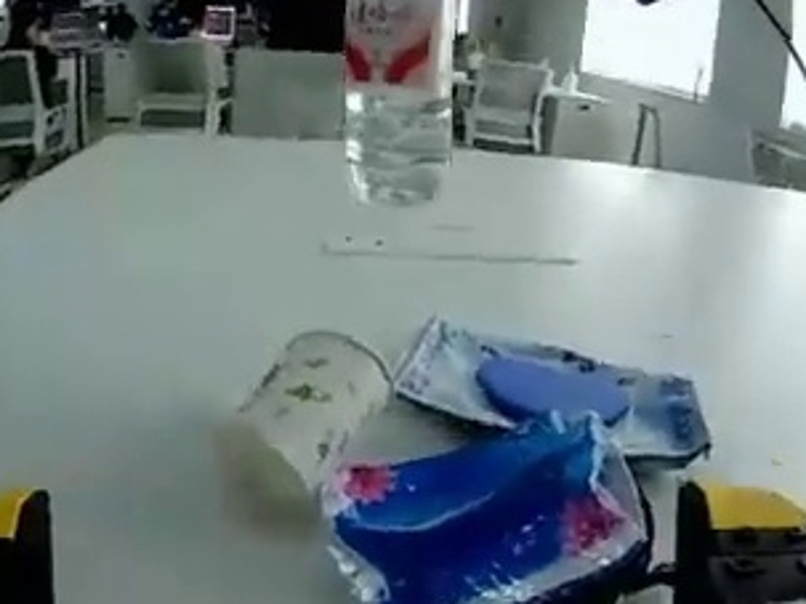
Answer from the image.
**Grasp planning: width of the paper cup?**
I'd say 5.2 centimetres.

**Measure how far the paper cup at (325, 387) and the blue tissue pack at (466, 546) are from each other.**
My estimate is 10.3 centimetres.

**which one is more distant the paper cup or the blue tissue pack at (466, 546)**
That's the paper cup.

